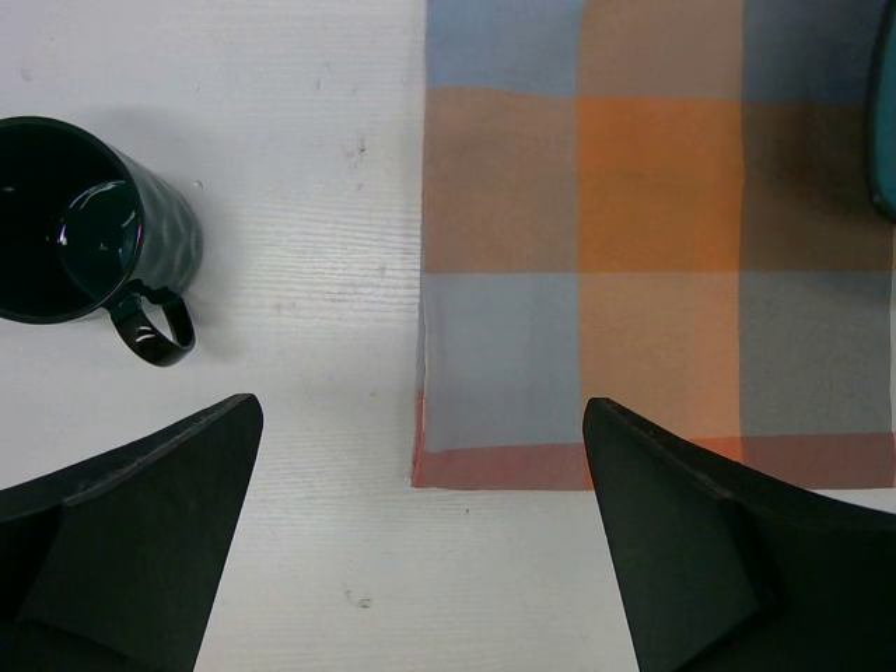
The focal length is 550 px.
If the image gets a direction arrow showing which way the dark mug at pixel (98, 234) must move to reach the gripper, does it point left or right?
right

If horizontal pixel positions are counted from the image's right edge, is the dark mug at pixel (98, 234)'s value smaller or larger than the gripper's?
larger

